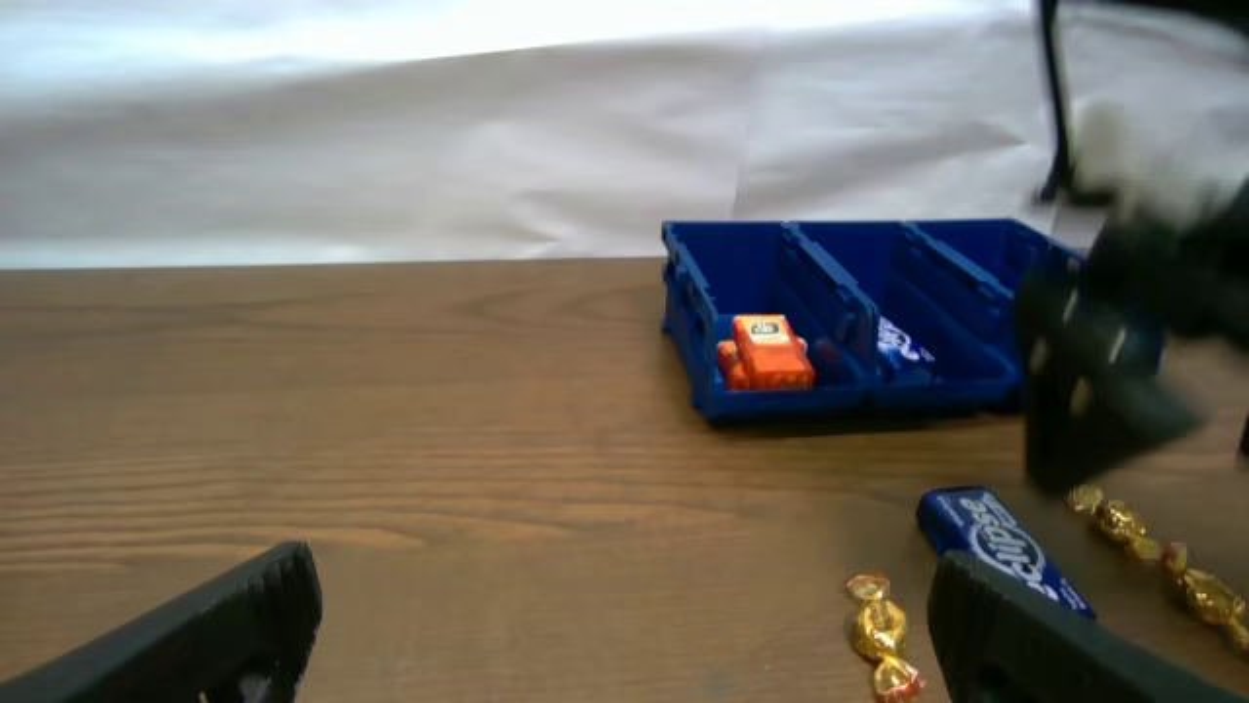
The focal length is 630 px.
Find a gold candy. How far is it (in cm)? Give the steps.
Pixel: (879, 625)
Edges: (855, 646), (906, 632)
Size in the image = √((906 − 855)² + (646 − 632)²) = 53 px
True size ≈ 2.2 cm
Depth = focal length × true size / size in the image = 630 × 2.2 / 53 = 26.2 cm
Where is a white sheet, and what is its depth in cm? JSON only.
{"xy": [237, 133], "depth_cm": 53.2}
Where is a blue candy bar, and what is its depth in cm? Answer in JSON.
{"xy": [968, 524], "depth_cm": 30.3}
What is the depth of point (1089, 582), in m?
0.304
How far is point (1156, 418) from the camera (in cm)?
18.3
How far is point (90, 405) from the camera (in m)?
0.404
